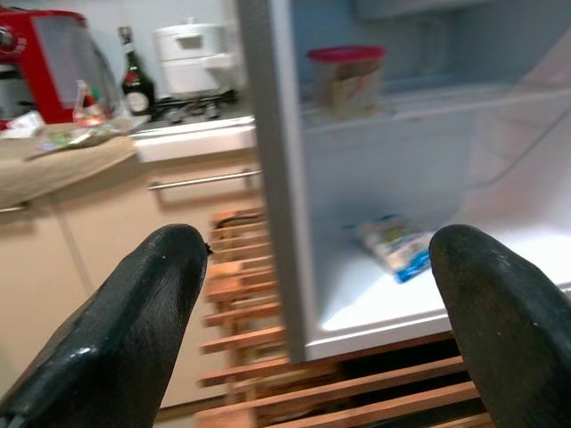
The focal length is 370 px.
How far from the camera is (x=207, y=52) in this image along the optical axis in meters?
0.977

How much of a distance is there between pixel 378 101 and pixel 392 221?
0.176m

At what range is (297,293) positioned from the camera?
1.119 ft

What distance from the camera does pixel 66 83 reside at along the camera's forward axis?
0.904 m

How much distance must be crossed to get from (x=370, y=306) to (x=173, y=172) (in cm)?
50.6

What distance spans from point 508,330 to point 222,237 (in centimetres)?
66.6

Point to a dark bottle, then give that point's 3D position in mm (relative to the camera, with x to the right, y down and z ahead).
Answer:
(136,75), at (-421, -382, 986)

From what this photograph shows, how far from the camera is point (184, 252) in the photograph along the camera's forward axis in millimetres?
86

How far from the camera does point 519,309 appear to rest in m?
0.065

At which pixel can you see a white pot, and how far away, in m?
(192, 53), 0.973 m

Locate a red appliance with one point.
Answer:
(36, 53)

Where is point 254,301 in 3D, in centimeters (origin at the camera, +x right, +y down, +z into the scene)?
(-4.6, 11.6, 47.8)

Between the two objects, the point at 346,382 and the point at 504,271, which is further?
the point at 346,382

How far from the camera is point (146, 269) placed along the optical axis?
0.072m

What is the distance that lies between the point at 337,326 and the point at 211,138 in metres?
0.491

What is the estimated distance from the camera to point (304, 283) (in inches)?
13.33

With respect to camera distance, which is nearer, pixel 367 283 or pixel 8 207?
pixel 367 283

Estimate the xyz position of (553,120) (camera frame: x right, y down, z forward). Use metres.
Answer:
(0.343, -0.122, 0.467)

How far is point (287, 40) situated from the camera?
0.817 feet

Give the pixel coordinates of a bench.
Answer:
(108,147)

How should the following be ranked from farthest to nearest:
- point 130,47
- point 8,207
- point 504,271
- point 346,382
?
point 130,47 > point 8,207 > point 346,382 > point 504,271
